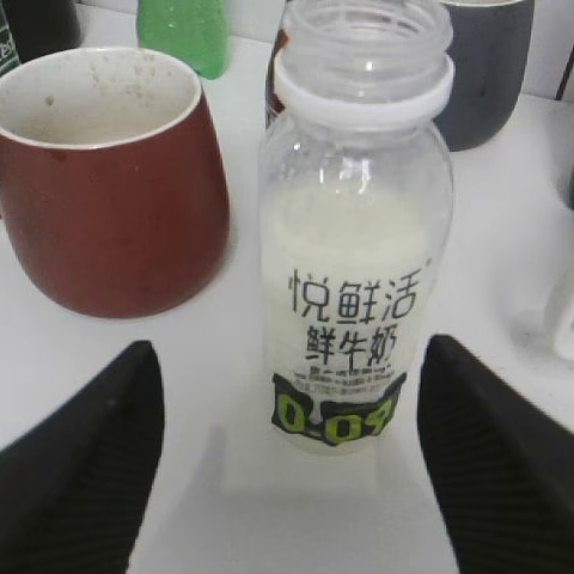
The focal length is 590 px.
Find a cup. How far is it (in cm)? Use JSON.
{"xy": [108, 194], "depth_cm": 19.8}
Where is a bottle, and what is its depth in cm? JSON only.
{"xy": [182, 29], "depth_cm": 37.3}
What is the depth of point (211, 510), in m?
0.184
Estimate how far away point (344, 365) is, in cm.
16.4
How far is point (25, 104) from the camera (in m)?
0.231
